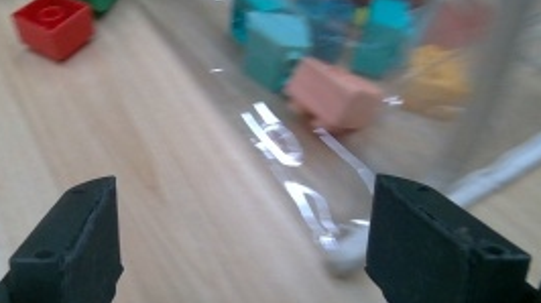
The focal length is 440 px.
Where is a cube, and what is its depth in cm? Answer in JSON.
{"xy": [53, 21], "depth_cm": 24.6}
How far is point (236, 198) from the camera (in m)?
0.200
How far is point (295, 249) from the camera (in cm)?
18.5
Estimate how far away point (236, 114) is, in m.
0.231
